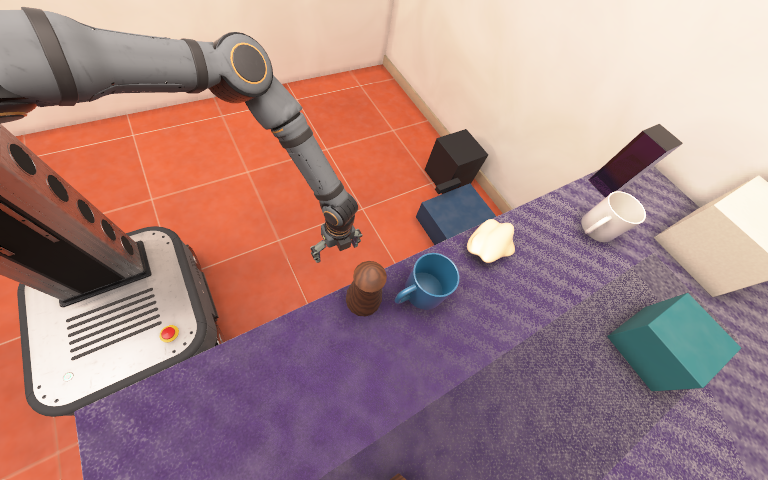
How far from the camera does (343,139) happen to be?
65.34 inches

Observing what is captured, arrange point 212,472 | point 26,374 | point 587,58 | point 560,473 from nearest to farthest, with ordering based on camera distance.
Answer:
point 212,472 → point 560,473 → point 26,374 → point 587,58

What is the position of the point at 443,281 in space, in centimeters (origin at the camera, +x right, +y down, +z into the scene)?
(12.1, 8.5, 63.9)

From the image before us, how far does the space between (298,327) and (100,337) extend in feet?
2.19

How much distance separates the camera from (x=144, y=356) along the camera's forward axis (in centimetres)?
83.7

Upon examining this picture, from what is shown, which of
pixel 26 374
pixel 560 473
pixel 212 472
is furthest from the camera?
pixel 26 374

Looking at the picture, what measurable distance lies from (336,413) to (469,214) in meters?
1.06

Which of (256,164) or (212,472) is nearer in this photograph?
(212,472)

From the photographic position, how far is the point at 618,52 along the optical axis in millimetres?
930

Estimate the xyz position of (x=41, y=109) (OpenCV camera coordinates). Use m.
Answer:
(-1.469, -0.560, 1.345)

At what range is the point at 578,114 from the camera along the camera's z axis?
3.593ft

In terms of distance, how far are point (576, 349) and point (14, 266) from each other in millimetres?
1220

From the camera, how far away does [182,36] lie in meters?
1.38

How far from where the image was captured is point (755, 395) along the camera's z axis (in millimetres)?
646

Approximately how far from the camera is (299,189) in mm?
1466

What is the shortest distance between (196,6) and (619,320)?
185.4 centimetres

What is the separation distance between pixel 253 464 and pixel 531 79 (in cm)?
141.7

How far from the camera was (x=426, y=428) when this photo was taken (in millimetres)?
528

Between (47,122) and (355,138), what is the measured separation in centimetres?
137.2

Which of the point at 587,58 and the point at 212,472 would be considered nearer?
the point at 212,472

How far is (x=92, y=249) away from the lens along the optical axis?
2.503 ft

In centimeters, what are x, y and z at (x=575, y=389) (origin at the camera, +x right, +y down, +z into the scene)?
(36.4, 28.4, 59.6)

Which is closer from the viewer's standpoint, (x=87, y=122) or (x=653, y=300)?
(x=653, y=300)
